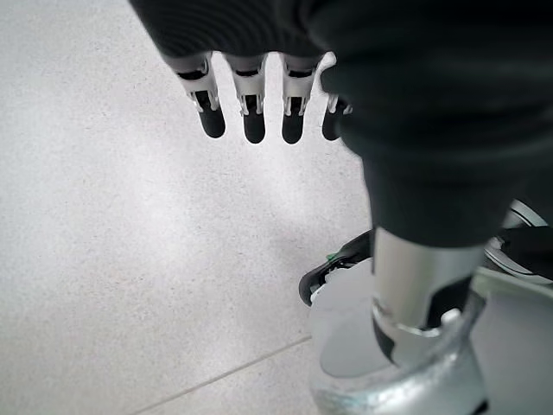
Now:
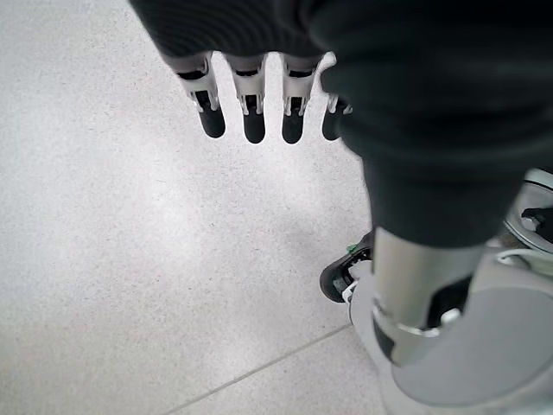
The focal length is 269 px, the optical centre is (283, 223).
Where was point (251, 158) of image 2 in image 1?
[241, 165]
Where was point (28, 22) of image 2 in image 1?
[34, 22]
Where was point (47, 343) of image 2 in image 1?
[26, 335]
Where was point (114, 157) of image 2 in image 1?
[108, 157]
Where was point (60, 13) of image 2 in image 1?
[67, 15]
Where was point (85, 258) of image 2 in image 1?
[72, 252]
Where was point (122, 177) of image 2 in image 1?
[114, 176]
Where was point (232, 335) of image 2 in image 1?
[211, 336]
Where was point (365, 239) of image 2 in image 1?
[344, 249]
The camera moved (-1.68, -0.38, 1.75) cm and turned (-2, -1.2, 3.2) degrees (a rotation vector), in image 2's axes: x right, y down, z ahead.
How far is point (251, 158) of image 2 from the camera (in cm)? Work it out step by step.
Match in image 1: (241, 165)
Lens distortion: small
Corrected for the turn = (241, 165) rotated by (2, 1.2, -3.2) degrees = (243, 158)
Shift in x = 243 - 251 = -8 px, too small to triangulate
Depth by eye ~ 47.2 cm
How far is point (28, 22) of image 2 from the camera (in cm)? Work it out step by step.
Match in image 1: (34, 22)
Lens distortion: too large to triangulate
Depth by eye ~ 57.6 cm
